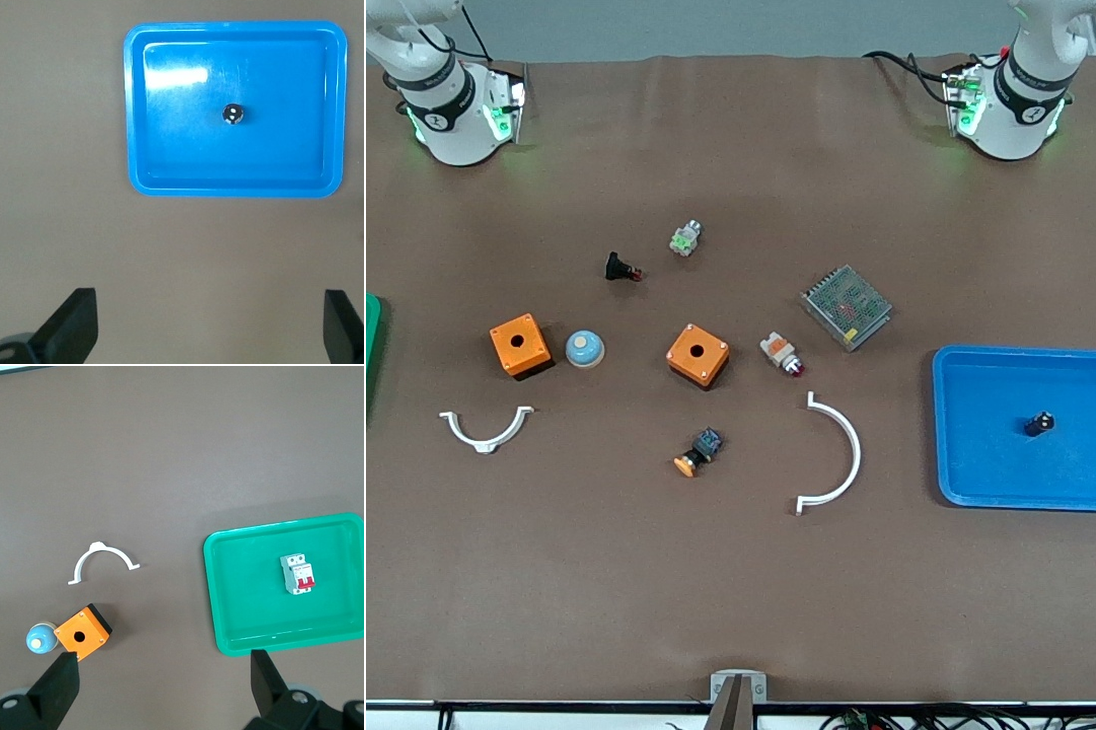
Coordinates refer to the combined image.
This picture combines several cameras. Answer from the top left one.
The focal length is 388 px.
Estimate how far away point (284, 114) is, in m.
0.613
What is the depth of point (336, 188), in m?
0.599
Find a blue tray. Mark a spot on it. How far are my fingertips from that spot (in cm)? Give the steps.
Where the fingertips would meet: pixel (210, 310), depth ≈ 16.4 cm
Blue tray: pixel (143, 121), depth ≈ 61.8 cm
Forward = object depth - fingertip depth = 61.8 - 16.4 = 45.4 cm
Right of the fingertips ≈ -13.6 cm
Down from the fingertips ≈ -13.2 cm
Straight-line distance = √(forward² + right² + down²) = √(45.4² + (-13.6)² + (-13.2)²) = 49.2 cm
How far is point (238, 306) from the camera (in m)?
0.671
